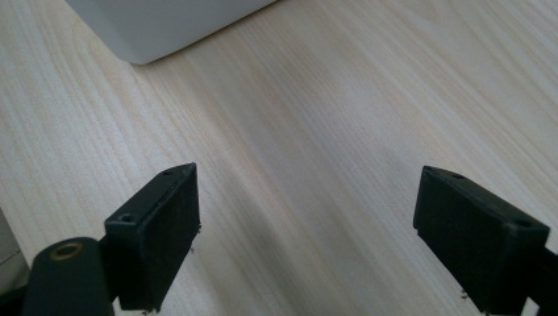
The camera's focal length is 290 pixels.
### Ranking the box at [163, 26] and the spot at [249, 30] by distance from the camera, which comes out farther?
The spot at [249, 30] is farther.

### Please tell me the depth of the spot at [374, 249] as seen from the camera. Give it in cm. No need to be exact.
Approximately 13 centimeters.

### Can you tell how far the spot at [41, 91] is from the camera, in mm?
Estimated at 142 millimeters.

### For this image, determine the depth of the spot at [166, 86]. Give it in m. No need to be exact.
Roughly 0.15 meters.

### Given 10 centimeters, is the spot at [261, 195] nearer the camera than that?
no

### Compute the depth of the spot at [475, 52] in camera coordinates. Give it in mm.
About 160 millimeters.

